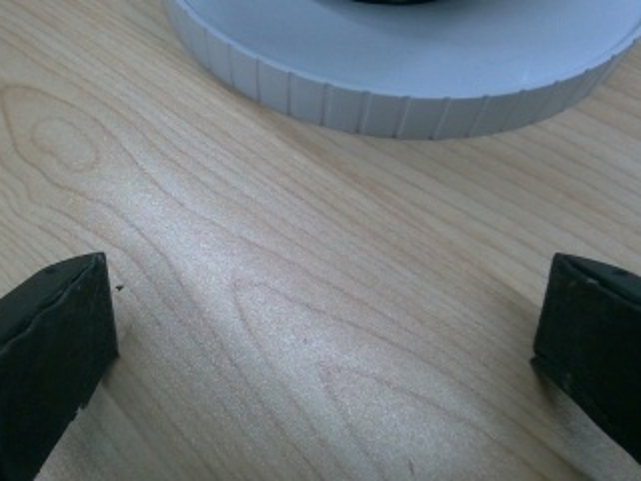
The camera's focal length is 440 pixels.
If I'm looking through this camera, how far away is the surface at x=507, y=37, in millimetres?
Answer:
I'd estimate 125 millimetres.
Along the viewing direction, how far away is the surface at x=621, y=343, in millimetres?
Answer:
About 69 millimetres.
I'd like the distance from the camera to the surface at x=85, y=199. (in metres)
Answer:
Approximately 0.108 metres.
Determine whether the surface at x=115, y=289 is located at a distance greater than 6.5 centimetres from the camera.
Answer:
Yes
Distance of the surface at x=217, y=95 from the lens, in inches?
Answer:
5.0 inches, roughly.
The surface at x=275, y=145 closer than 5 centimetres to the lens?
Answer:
No
